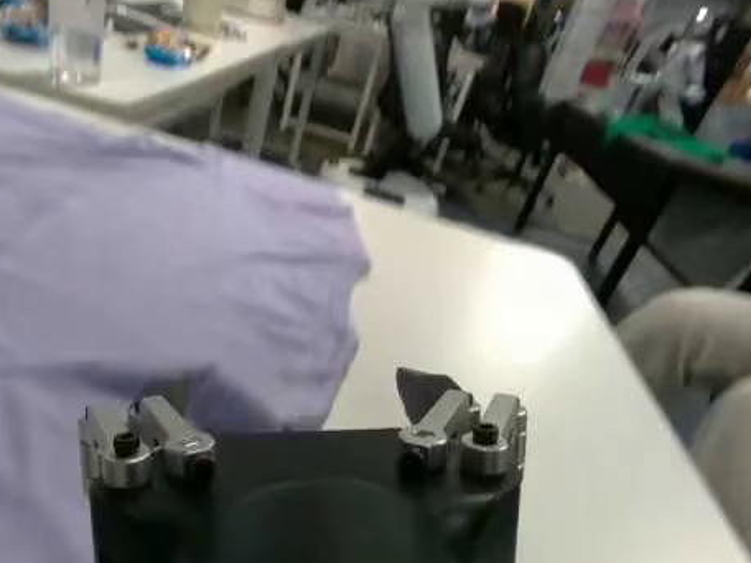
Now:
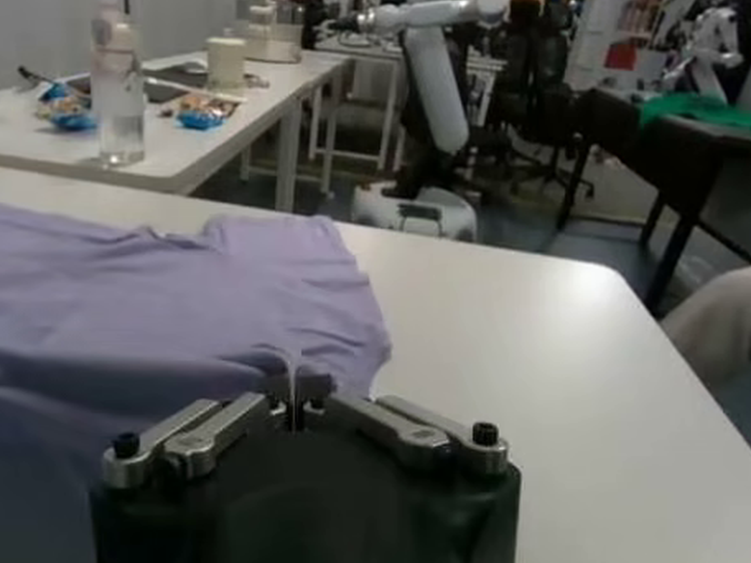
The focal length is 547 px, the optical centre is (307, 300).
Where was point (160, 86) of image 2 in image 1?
[130, 19]
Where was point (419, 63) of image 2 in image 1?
[403, 44]
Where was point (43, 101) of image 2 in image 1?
out of view
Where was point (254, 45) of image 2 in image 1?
out of view
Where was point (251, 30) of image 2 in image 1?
out of view
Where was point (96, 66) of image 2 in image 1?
out of view
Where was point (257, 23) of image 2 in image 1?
out of view
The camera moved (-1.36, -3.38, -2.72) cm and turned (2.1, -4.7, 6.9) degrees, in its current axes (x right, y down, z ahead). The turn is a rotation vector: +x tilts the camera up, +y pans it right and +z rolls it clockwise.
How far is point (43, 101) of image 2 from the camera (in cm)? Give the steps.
Same point in image 1: out of view, so can't triangulate
Depth by eye ≈ 110.0 cm
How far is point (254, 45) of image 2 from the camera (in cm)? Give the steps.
Same point in image 1: out of view, so can't triangulate
Depth by eye ≈ 216.8 cm
